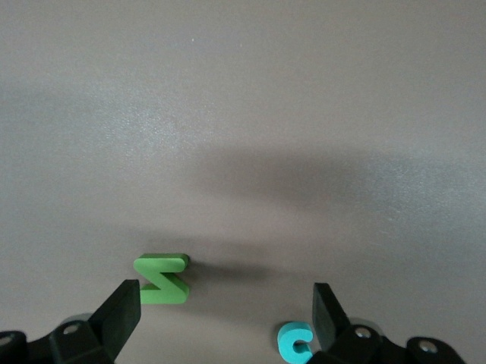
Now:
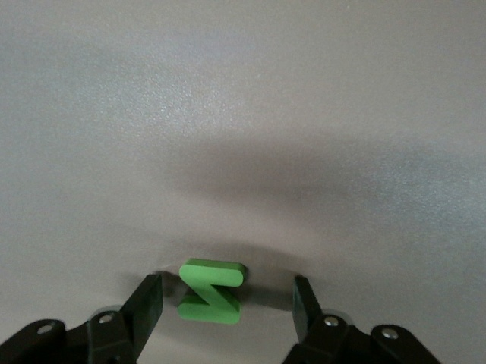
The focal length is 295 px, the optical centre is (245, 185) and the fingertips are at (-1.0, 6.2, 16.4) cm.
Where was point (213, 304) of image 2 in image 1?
[164, 289]
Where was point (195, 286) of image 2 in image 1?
[148, 275]
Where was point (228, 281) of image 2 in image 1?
[174, 268]
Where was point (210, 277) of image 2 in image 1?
[159, 267]
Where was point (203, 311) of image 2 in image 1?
[156, 295]
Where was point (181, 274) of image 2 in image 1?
[134, 266]
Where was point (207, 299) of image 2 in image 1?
[159, 285]
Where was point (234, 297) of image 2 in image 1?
[181, 281]
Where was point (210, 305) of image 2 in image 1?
[162, 289]
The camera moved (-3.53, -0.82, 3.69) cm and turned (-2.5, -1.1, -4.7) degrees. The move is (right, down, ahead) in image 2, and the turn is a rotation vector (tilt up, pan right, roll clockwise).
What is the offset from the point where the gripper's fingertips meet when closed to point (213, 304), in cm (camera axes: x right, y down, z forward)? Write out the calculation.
Match in image 1: (164, 289)
Lens distortion: small
Without the rotation = (164, 289) rotated by (2.5, 1.1, 4.7) degrees = (164, 268)
Shift in x = 164 − 213 = -49 px
Pixels from centre = 164 − 245 = -81 px
Depth = (focal length × move right − pixels from centre × move ahead) / shift = (295 × (-3.53) − (-81) × 3.69) / (-49) = (-1041.35 − (-298.89)) / (-49) = -742.46 / (-49) = 15.2 cm
Right of the camera = (x − centre x) × depth / focal length = (213 − 245) × 15.2 / 295 = -1.6 cm
Down from the camera = (y − centre y) × depth / focal length = (304 − 185) × 15.2 / 295 = 6.1 cm
Offset = (right, down, depth) − fingertips = (-1.6, 6.1, 15.2) − (-1.0, 6.2, 16.4) = (-0.6, -0.1, -1.2) cm
If I closed now, would that point be between the fingertips? yes
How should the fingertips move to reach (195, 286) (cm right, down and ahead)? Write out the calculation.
Match in image 1: (148, 275)
Lens distortion: small
Without the rotation = (148, 275) rotated by (2.5, 1.1, 4.7) degrees = (149, 253)
Shift in x = 149 − 195 = -46 px
Pixels from centre = 149 − 245 = -96 px
Depth = (focal length × move right − pixels from centre × move ahead) / shift = (295 × (-3.53) − (-96) × 3.69) / (-46) = (-1041.35 − (-354.24)) / (-46) = -687.11 / (-46) = 14.9 cm
Right of the camera = (x − centre x) × depth / focal length = (195 − 245) × 14.9 / 295 = -2.5 cm
Down from the camera = (y − centre y) × depth / focal length = (286 − 185) × 14.9 / 295 = 5.1 cm
Offset = (right, down, depth) − fingertips = (-2.5, 5.1, 14.9) − (-1.0, 6.2, 16.4) = (-1.5, -1.1, -1.5) cm
If I closed now, would that point be between the fingertips? maybe
